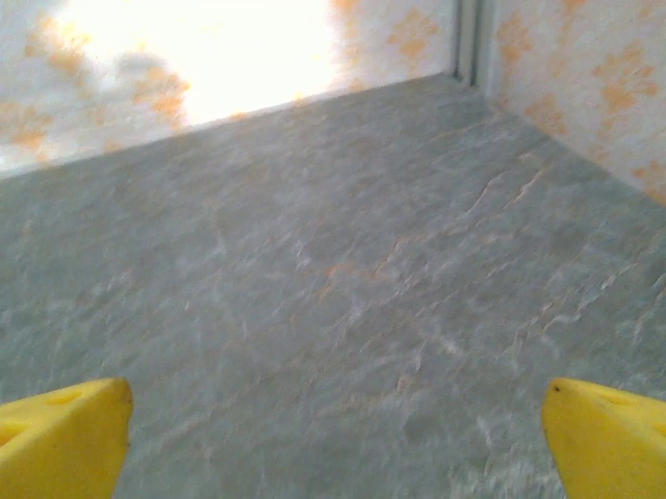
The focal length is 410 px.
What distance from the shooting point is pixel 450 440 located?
6.41 inches

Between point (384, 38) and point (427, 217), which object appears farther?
point (384, 38)

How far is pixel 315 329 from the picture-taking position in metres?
0.21

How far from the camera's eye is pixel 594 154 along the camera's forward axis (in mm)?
362

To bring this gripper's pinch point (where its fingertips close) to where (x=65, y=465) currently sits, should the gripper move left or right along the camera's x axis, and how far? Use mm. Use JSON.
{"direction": "left", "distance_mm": 49}

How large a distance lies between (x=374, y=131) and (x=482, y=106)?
0.11 meters

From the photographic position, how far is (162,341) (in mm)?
221

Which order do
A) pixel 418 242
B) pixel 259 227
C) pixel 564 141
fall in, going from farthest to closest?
pixel 564 141 > pixel 259 227 > pixel 418 242

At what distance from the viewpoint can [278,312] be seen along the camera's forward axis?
226mm

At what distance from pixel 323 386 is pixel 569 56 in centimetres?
35.4

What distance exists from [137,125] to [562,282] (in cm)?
43.0

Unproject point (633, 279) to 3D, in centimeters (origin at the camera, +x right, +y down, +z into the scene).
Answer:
(15.5, 1.7, 21.1)

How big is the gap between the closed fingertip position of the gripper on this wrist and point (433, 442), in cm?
9.1

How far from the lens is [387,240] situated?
10.19 inches

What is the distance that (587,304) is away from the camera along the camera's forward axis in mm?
203

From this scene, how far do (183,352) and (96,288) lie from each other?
0.305ft

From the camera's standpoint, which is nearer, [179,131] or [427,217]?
[427,217]

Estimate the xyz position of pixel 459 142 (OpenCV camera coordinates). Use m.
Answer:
(0.102, -0.087, 0.340)

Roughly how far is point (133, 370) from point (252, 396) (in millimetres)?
69

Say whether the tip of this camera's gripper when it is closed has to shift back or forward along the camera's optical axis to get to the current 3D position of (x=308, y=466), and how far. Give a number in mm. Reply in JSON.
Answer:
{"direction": "forward", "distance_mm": 69}

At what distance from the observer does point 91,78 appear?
401 mm

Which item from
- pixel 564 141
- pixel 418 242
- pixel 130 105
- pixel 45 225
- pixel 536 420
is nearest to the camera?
pixel 536 420

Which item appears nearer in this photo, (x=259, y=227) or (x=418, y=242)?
(x=418, y=242)

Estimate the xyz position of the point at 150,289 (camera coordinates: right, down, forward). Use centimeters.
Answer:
(-11.7, 2.7, 25.4)

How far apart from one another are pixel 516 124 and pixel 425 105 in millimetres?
93

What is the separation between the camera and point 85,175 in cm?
38.6

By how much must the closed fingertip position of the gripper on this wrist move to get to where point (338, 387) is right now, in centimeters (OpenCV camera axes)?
(0.0, 3.0, 9.4)
